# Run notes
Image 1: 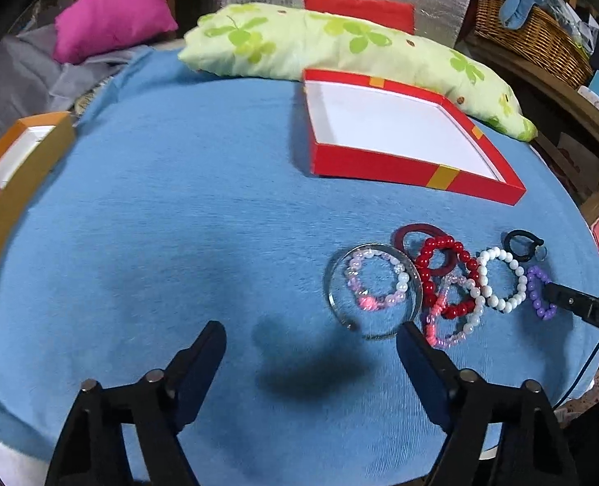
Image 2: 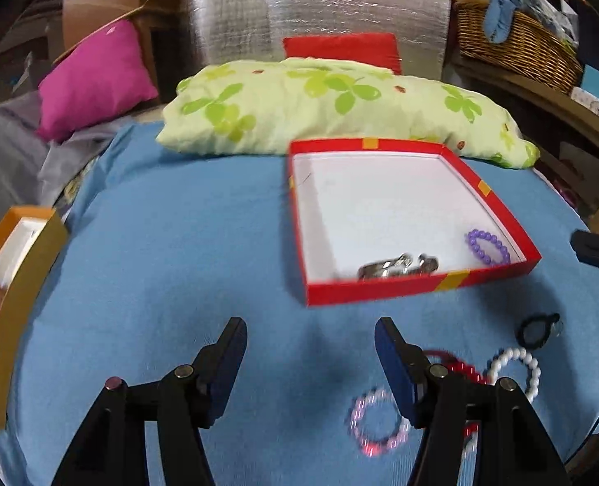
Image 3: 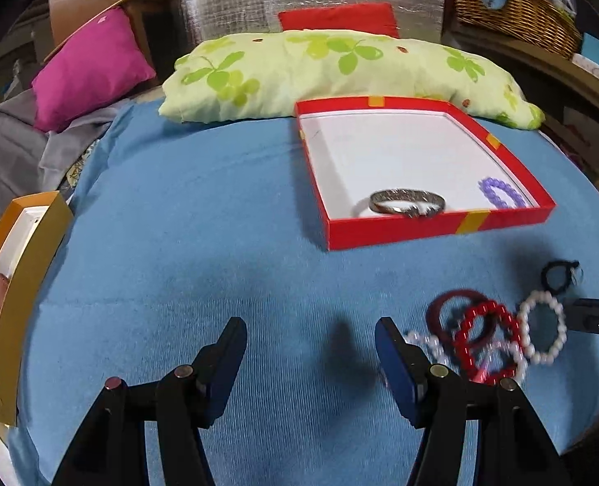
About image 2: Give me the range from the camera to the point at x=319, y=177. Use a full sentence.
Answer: The camera is separated from the point at x=319, y=177 by 0.330 m.
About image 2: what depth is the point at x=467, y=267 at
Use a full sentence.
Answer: From where the picture was taken, the point at x=467, y=267 is about 0.213 m away.
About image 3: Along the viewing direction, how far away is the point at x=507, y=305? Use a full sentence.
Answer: The range from the camera to the point at x=507, y=305 is 0.142 m.
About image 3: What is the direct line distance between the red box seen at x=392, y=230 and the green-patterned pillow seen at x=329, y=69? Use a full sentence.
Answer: In the real scene, the red box seen at x=392, y=230 and the green-patterned pillow seen at x=329, y=69 are separated by 0.299 m, point to point.
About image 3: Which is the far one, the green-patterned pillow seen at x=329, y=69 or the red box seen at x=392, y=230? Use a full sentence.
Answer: Of the two, the green-patterned pillow seen at x=329, y=69 and the red box seen at x=392, y=230, the farther is the green-patterned pillow.
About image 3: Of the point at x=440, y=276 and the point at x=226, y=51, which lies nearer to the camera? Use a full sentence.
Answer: Between the point at x=226, y=51 and the point at x=440, y=276, the nearer to the camera turns out to be the point at x=440, y=276.
